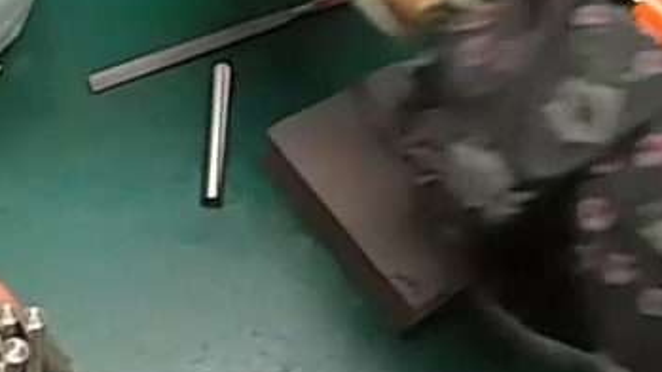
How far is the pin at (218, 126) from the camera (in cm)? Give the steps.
Endpoints: (225, 61), (210, 208)
True size ≈ 5.4 cm
Size in the image = sqrt((225 - 210)^2 + (208 - 61)^2) = 148 px
Focal length ≈ 1110 px
Distance from the camera = focal length * true size / size in the image = 1110 * 5.4 / 148 = 40.5 cm
